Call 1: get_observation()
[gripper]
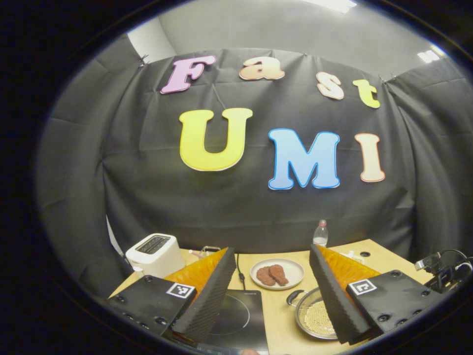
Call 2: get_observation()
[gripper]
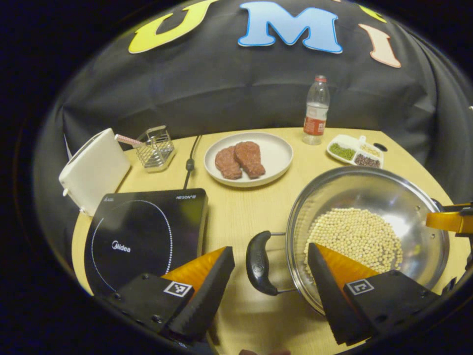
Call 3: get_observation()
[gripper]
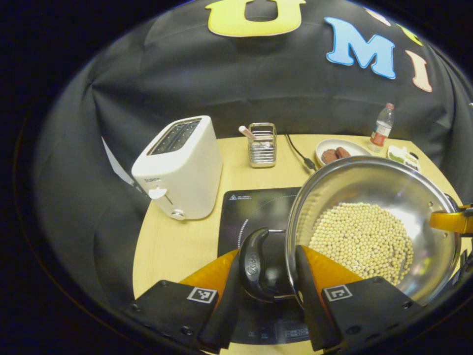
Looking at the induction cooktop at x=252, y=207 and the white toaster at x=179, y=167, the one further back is the induction cooktop.
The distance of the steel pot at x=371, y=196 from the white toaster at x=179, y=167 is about 0.297 meters.
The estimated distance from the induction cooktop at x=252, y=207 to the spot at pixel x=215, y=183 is 0.119 meters.
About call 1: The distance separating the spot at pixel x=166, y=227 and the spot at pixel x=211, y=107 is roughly 0.672 meters.
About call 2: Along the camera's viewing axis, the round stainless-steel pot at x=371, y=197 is 0.189 meters out.
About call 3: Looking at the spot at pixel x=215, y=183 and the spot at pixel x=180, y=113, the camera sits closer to the spot at pixel x=215, y=183.
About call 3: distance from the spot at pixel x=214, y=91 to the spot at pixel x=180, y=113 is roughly 0.146 meters
